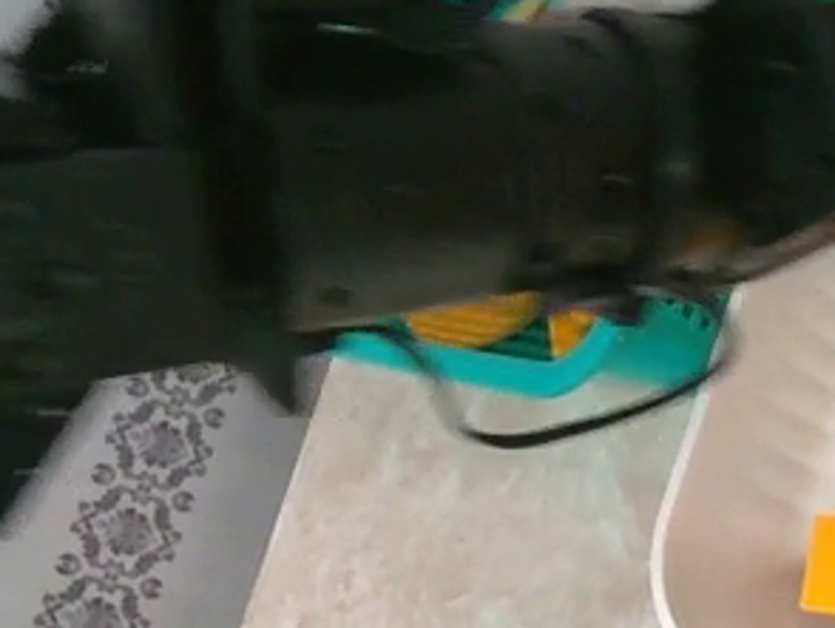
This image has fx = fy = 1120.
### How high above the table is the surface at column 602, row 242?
approximately 20.1cm

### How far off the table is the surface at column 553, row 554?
approximately 0.0cm

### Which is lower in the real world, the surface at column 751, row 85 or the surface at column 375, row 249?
the surface at column 751, row 85

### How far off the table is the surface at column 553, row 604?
approximately 0.0cm

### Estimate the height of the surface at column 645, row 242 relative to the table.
approximately 19.0cm

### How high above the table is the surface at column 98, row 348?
approximately 28.2cm

